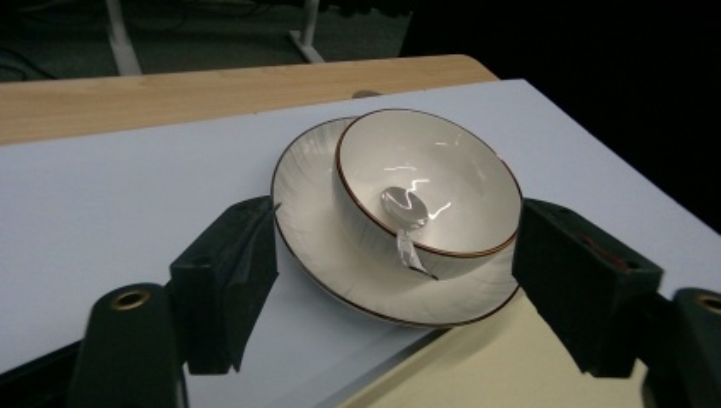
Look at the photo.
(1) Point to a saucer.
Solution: (340,262)
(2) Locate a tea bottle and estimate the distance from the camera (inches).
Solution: tea bottle not visible
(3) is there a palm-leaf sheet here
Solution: no
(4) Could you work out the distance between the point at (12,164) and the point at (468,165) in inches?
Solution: 11.4 inches
